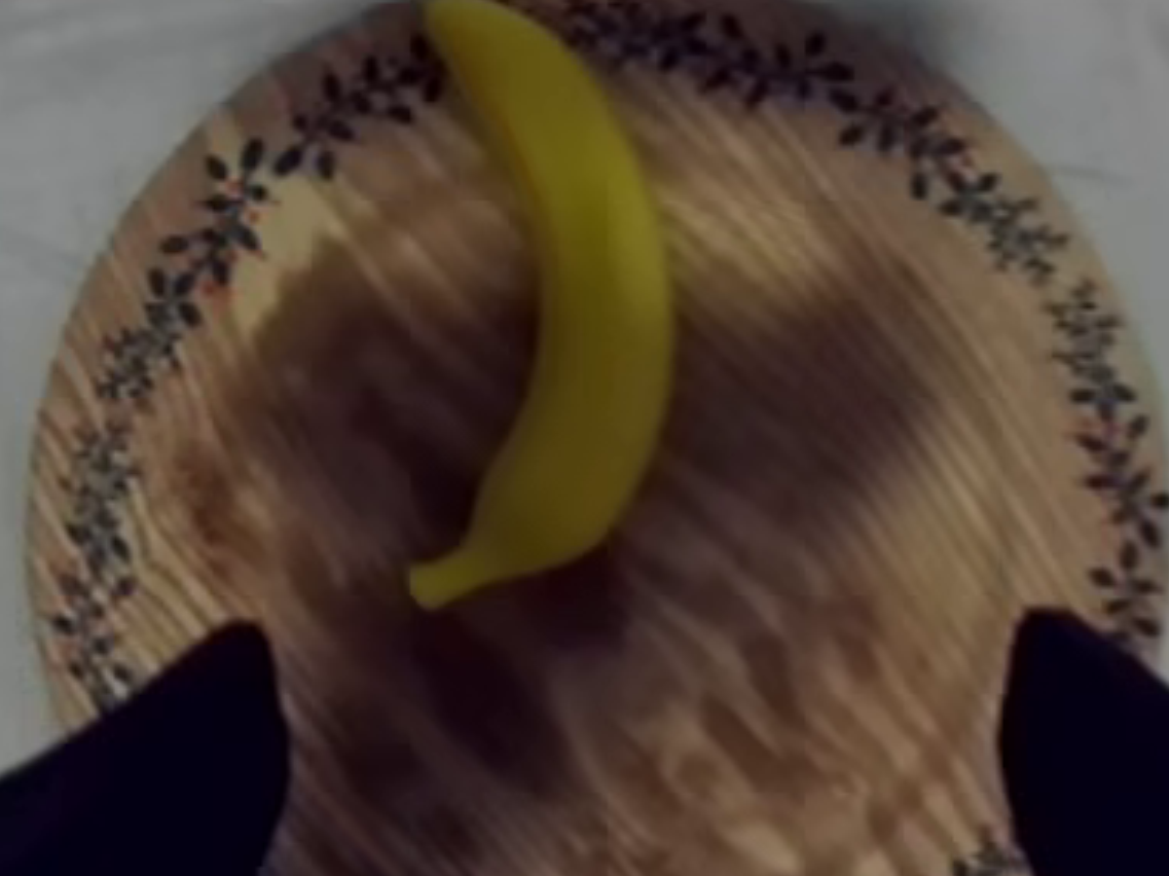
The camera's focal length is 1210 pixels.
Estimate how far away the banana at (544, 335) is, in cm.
28.8
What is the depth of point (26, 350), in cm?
28.3
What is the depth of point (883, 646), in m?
0.31
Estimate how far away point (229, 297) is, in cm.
28.6
